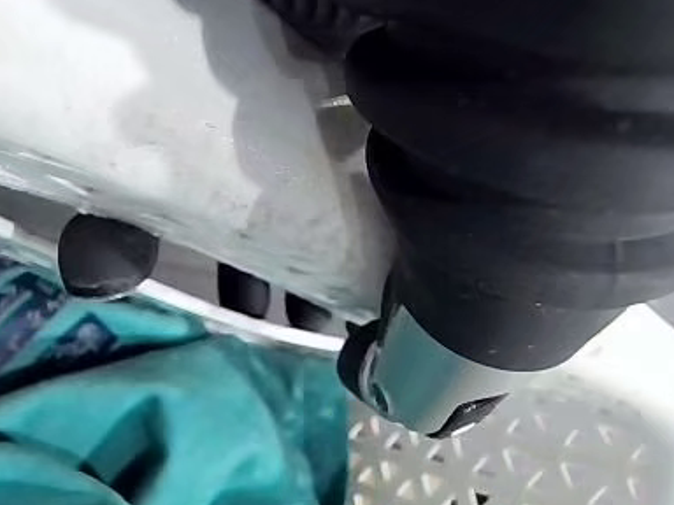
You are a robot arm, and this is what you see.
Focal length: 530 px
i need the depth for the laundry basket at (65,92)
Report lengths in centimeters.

approx. 5.9cm

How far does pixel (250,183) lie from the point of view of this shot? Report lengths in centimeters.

approx. 7.2cm

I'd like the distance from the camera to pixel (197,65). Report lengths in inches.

approx. 2.5in

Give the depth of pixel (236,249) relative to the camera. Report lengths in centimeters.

approx. 8.7cm

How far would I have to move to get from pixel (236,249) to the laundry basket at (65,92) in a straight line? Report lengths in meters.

approx. 0.037m

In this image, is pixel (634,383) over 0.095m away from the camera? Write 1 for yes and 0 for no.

1

